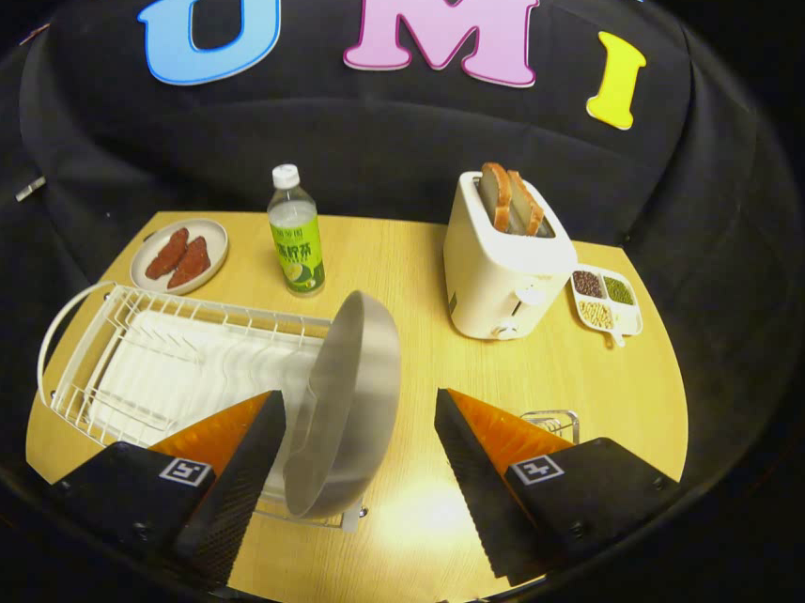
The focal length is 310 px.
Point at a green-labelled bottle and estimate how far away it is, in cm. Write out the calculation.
Pixel: (295, 232)
Endpoints: (272, 234), (318, 225)
Apparent span = √((318 - 272)² + (234 - 225)²) = 47 px
True span ≈ 5.7 cm
Distance = focal length · true span / apparent span = 310 · 5.7 / 47 = 37.6 cm
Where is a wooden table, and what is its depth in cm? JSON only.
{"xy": [406, 256], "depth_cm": 50.9}
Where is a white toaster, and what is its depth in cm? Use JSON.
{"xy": [503, 279], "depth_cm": 29.8}
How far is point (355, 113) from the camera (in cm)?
48.9
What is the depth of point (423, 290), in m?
0.455
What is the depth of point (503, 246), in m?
0.297
